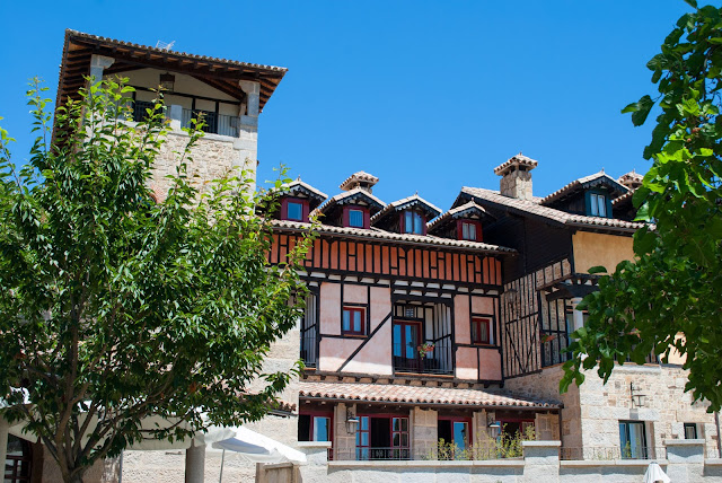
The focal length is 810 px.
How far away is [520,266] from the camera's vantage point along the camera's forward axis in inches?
891

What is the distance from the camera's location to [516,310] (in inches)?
886

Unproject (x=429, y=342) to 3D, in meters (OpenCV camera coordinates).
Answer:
(1.98, 2.92, 23.31)

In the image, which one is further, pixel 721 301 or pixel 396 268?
pixel 396 268

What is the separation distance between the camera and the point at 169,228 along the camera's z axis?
29.7 feet

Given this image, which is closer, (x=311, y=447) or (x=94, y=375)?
(x=94, y=375)

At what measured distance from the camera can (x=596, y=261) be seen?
21156 mm

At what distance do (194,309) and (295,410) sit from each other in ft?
25.1

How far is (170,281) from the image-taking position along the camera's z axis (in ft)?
28.2

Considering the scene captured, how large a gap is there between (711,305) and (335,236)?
15479 mm

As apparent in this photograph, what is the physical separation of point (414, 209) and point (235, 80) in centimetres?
658

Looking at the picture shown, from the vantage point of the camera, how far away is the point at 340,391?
65.1 feet

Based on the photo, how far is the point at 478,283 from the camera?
2300 centimetres

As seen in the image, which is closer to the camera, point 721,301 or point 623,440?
point 721,301

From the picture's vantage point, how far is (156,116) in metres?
9.52

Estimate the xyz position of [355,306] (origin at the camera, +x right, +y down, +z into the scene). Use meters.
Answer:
(-0.14, 1.75, 21.70)

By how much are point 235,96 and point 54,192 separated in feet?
37.6

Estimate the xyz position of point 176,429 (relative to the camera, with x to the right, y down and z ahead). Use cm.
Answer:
(-219, 223, 955)

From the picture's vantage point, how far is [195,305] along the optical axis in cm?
891

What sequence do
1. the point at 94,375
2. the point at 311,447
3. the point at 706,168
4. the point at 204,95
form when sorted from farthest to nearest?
1. the point at 204,95
2. the point at 311,447
3. the point at 94,375
4. the point at 706,168

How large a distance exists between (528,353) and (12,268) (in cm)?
1581

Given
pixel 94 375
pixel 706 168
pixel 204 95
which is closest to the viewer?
pixel 706 168

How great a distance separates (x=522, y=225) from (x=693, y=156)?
708 inches
